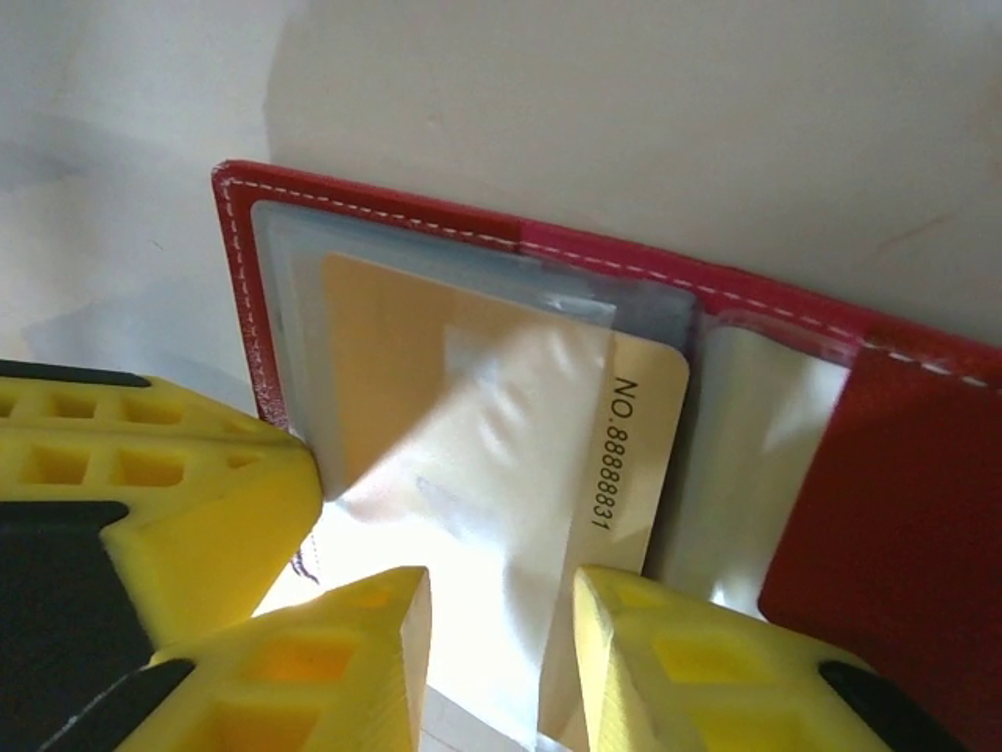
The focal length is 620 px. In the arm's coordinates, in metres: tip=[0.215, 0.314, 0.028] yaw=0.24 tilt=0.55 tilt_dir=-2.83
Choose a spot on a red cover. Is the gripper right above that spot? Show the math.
Red cover: at (893, 531)
Where the gripper would land: (530, 566)
Offset right in the picture ≈ 0.044 m
Offset up in the picture ≈ 0.026 m
Picture right, in the arm's axes = (cos(yaw), sin(yaw)) = (cos(0.24), sin(0.24)) = (0.971, 0.238)
Picture up, in the arm's axes = (-sin(yaw), cos(yaw)) = (-0.238, 0.971)
Move = offset right * picture right + offset up * picture up = 0.044 * (0.971, 0.238) + 0.026 * (-0.238, 0.971) = (0.037, 0.036) m
Goal = tip + move = (0.215, 0.314) + (0.037, 0.036) = (0.252, 0.350) m
Length of the move = sqrt(0.037^2 + 0.036^2) = 0.052 m
Lined up (within 0.02 m)? 0.052 >= 0.02, so no
